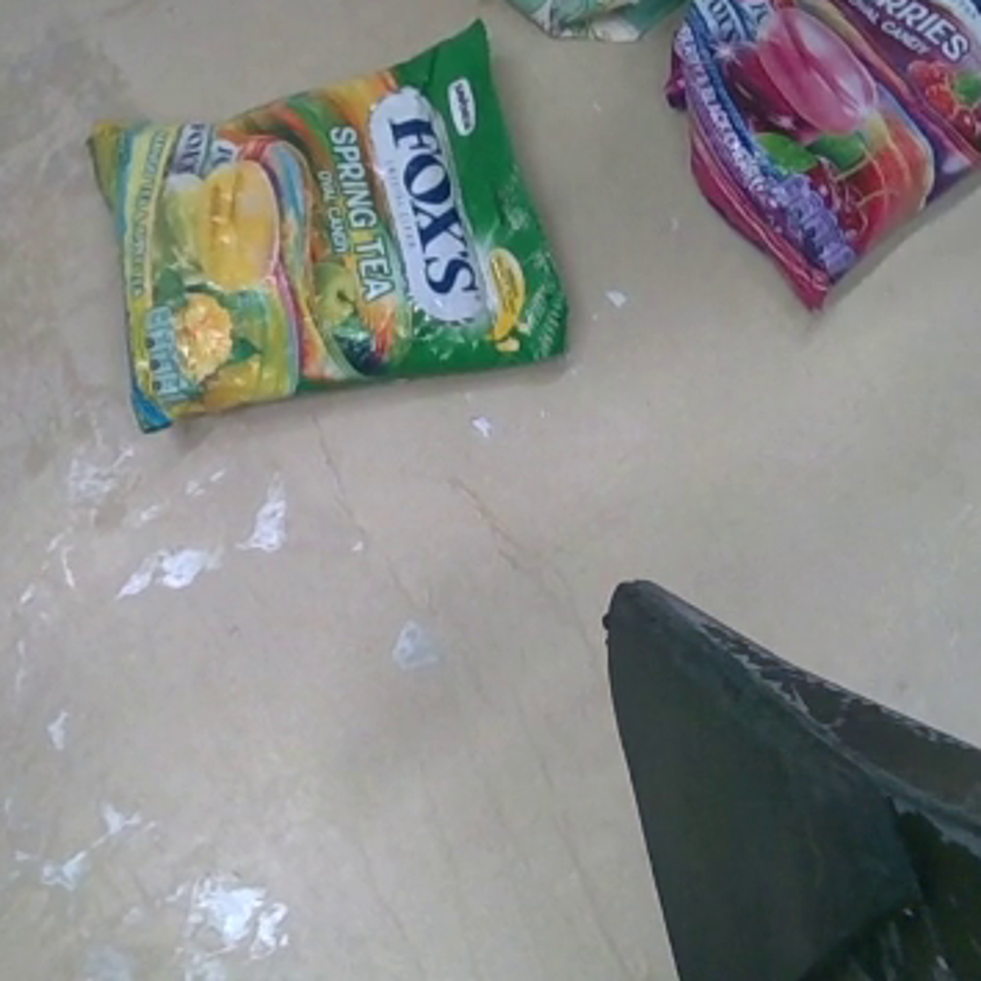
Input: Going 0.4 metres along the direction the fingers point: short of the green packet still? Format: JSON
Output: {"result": false}
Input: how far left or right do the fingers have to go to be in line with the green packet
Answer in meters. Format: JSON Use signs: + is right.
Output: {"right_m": 0.008}
